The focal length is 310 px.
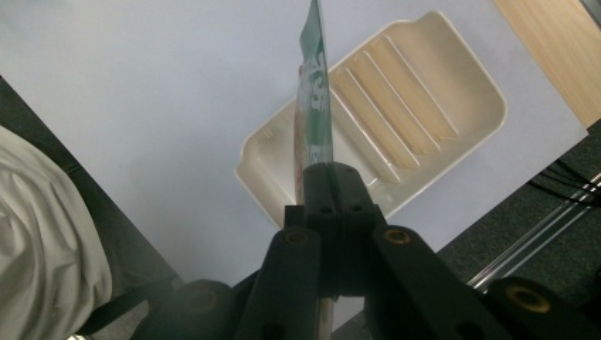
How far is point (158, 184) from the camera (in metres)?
0.37

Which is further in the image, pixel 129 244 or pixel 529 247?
pixel 529 247

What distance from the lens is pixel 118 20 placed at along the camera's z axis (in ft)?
1.16

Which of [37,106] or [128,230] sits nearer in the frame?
[37,106]

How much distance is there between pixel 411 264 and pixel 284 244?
28mm

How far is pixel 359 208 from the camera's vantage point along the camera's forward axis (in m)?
0.09

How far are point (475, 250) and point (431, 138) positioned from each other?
0.98 m

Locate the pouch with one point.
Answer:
(315, 99)

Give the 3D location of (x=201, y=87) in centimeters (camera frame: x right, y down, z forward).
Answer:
(-11.5, -9.7, 36.1)

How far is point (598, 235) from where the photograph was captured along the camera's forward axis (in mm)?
1090

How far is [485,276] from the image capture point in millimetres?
1121

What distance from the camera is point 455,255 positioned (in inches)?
43.73

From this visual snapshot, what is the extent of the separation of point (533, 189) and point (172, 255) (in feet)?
3.99

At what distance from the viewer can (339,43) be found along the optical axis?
1.166 ft

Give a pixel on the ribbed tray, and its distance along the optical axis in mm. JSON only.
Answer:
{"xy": [438, 106], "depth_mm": 318}

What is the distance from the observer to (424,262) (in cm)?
6.4

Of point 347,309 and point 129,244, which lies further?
point 129,244

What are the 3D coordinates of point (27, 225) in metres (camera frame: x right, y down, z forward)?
(-0.370, 0.077, 0.415)

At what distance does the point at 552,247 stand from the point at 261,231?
3.998 ft
